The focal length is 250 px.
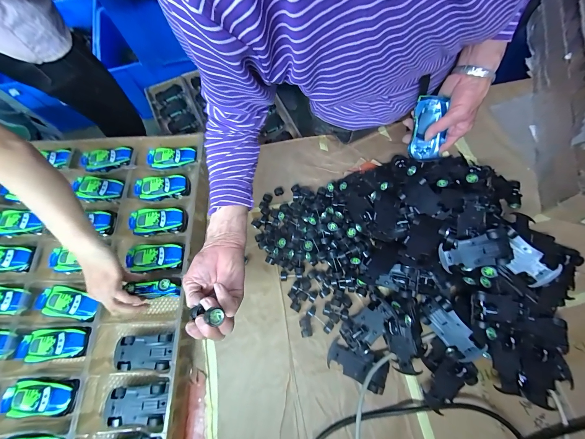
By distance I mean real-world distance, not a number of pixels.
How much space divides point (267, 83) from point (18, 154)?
1.450ft

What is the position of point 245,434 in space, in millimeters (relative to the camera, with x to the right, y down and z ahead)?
(-81, 370, 425)

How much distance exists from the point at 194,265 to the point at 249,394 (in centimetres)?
27.4

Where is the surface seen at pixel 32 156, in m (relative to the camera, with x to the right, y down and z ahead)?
(-0.438, -0.107, 0.415)

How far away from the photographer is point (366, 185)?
0.538 meters

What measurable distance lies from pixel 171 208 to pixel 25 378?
1.243ft

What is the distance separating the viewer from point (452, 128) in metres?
0.423

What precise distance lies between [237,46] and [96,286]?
0.417 meters

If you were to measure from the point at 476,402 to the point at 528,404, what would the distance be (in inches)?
3.17

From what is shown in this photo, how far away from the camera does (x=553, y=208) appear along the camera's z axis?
53.8cm

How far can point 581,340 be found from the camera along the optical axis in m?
0.444

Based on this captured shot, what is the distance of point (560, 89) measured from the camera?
577mm

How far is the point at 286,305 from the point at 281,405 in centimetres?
16.5

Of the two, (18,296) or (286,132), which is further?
(286,132)

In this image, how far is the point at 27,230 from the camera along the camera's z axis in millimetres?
533

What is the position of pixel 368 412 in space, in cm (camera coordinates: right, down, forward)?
(13.1, 33.3, 42.4)

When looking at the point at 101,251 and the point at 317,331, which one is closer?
the point at 101,251

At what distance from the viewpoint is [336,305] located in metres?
0.477

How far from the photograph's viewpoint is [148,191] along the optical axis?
0.545 meters

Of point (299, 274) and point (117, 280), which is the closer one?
point (117, 280)

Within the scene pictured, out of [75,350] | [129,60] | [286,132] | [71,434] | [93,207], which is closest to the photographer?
[71,434]

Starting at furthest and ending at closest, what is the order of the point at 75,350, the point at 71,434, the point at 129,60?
the point at 129,60 → the point at 75,350 → the point at 71,434

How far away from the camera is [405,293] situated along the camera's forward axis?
17.32 inches
